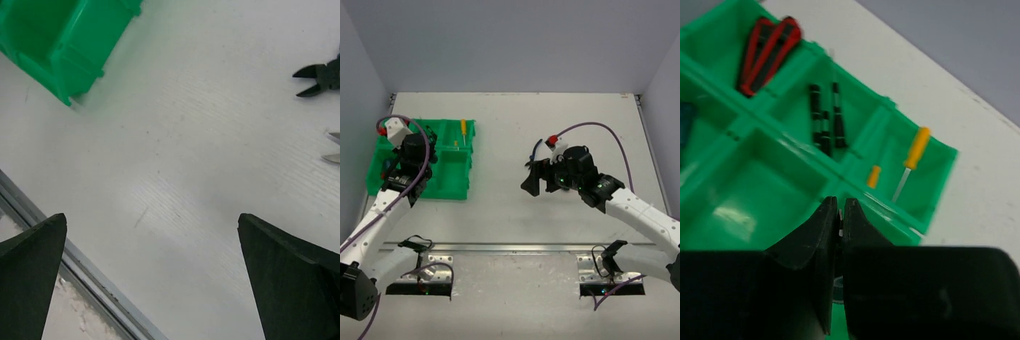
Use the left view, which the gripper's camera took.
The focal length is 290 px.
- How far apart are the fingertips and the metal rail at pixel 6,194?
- 14.1 inches
